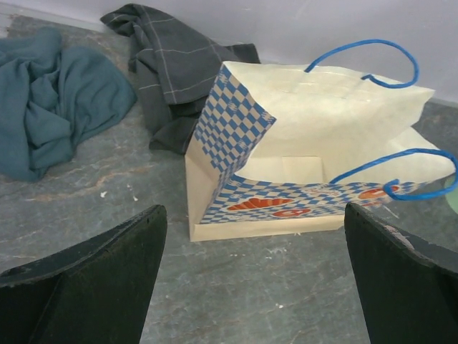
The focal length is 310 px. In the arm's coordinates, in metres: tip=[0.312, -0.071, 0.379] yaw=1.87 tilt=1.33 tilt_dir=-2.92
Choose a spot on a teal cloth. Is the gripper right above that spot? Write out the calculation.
Teal cloth: at (39, 94)
Going straight down, the gripper lands at: (178, 283)
Gap right in the image ≈ -0.223 m
Gap up in the image ≈ 0.235 m
Image right, in the arm's axes = (cos(yaw), sin(yaw)) = (cos(1.87), sin(1.87)) = (-0.295, 0.956)
Image up, in the arm's axes = (-sin(yaw), cos(yaw)) = (-0.956, -0.295)
Move = gap right × image right + gap up × image up = -0.223 × (-0.295, 0.956) + 0.235 × (-0.956, -0.295) = (-0.159, -0.283) m
Target = tip + move = (0.312, -0.071) + (-0.159, -0.283) = (0.153, -0.354) m
Length of the move = √((-0.159)² + (-0.283)²) = 0.325 m
Lined up (within 0.02 m)? 0.325 ≥ 0.02, so no
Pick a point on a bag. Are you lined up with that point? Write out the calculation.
Bag: at (298, 123)
Going straight down, the gripper lands at: (178, 283)
Gap right in the image ≈ 0.134 m
Gap up in the image ≈ 0.208 m
Image right, in the arm's axes = (cos(yaw), sin(yaw)) = (cos(1.87), sin(1.87)) = (-0.295, 0.956)
Image up, in the arm's axes = (-sin(yaw), cos(yaw)) = (-0.956, -0.295)
Move = gap right × image right + gap up × image up = 0.134 × (-0.295, 0.956) + 0.208 × (-0.956, -0.295) = (-0.238, 0.067) m
Target = tip + move = (0.312, -0.071) + (-0.238, 0.067) = (0.074, -0.004) m
Length of the move = √((-0.238)² + 0.067²) = 0.247 m
Lined up (within 0.02 m)? 0.247 ≥ 0.02, so no
